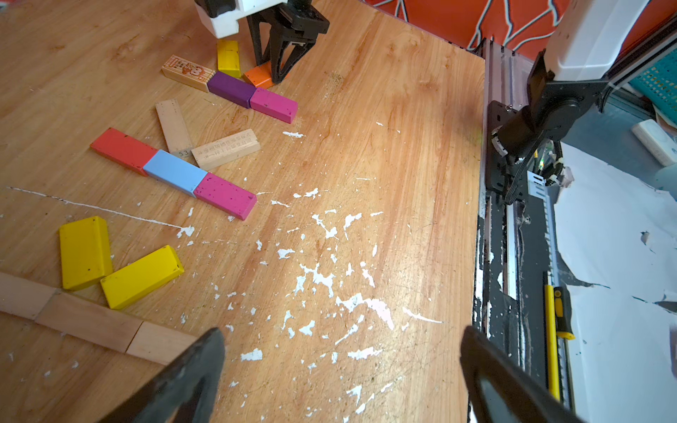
[request] How wide is the yellow block at pixel x=137, y=279 from the gripper's point of view?
[reply] Around 0.031 m, I'd say.
[request] Between the magenta block at pixel x=231, y=198 and the purple block at pixel x=224, y=85, what's the distance?
[reply] 0.165 m or so.
[request] Ignore everything else; how wide is the magenta block at pixel x=231, y=198?
[reply] Something like 0.030 m.
[request] Give the true size of the magenta block at pixel x=231, y=198 along its longest axis.
[reply] Approximately 0.064 m.
